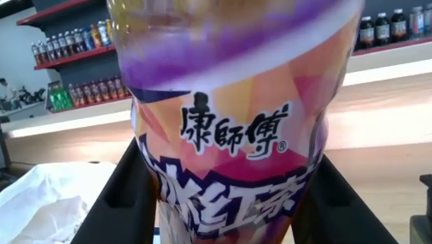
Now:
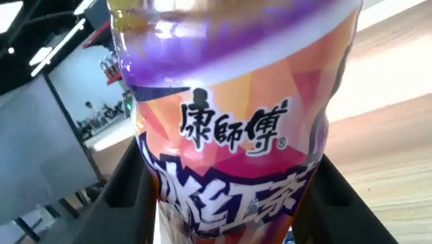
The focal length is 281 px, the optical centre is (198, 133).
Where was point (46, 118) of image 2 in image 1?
out of view
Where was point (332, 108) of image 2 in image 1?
hidden
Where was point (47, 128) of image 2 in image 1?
out of view
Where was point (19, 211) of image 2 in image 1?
out of view
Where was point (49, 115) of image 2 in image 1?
out of view
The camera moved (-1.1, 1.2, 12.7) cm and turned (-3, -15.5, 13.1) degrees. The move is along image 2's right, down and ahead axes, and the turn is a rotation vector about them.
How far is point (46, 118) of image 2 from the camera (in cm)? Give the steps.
Match in image 1: out of view, so can't triangulate
Estimated depth ≈ 70.9 cm
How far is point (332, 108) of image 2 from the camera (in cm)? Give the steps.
Match in image 1: hidden, so can't triangulate
Estimated depth ≈ 44.9 cm
